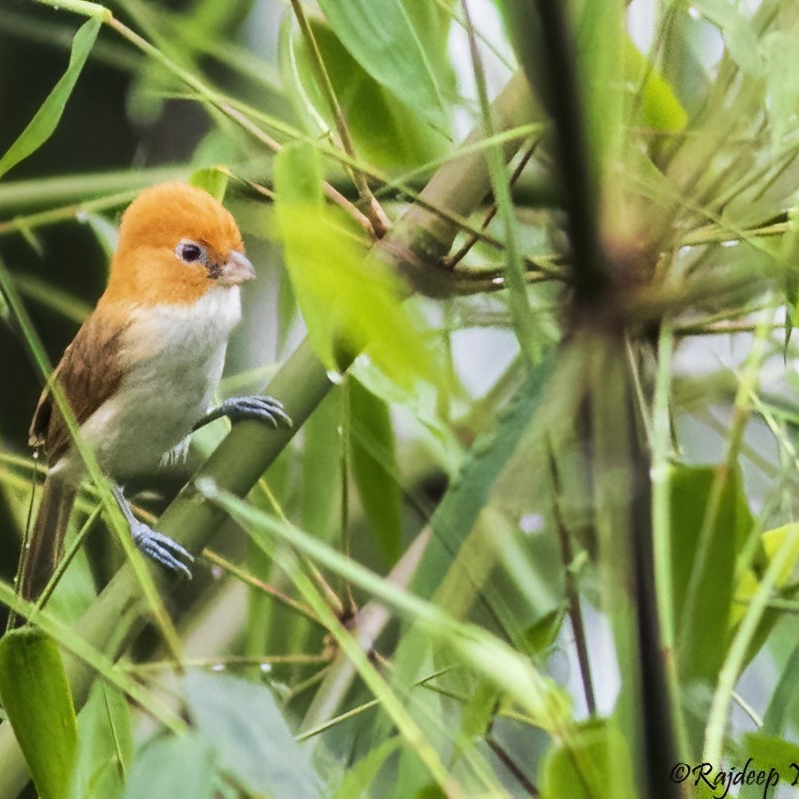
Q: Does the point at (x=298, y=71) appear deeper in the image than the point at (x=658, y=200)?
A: Yes.
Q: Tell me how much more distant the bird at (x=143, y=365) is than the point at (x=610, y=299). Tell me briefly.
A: Close to 4 inches.
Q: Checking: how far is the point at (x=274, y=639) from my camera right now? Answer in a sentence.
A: It's 21 inches away.
